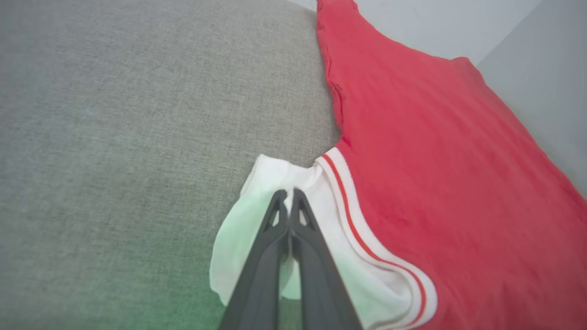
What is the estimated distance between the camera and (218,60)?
174 millimetres

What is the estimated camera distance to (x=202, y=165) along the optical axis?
131 millimetres

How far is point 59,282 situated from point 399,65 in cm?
33.3

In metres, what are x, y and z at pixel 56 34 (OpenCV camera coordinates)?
(-0.166, -0.098, 0.146)

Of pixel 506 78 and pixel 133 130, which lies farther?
pixel 506 78

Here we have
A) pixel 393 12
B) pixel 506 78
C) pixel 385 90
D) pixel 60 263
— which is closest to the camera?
pixel 60 263

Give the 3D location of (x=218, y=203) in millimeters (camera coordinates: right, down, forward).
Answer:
(-41, 16, 124)

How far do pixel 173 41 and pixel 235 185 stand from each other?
133mm

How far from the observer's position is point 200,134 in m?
0.14

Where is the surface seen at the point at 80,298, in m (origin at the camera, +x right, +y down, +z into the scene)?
(-0.092, 0.054, 0.091)

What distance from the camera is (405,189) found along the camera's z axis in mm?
162

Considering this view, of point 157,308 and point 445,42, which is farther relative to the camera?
point 445,42

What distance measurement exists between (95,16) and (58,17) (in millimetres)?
25

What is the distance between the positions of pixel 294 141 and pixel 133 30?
0.496 feet

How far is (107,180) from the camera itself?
0.11 metres

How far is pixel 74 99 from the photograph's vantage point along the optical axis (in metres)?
0.13

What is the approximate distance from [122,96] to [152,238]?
91 mm

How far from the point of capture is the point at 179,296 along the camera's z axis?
10.3 cm

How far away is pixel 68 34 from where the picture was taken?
0.15m

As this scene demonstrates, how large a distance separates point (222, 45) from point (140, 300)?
18.6 centimetres

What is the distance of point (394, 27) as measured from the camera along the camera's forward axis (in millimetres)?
510

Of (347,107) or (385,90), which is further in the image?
(385,90)

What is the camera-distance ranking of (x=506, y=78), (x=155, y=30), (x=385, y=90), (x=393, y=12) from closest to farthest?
(x=155, y=30)
(x=385, y=90)
(x=393, y=12)
(x=506, y=78)
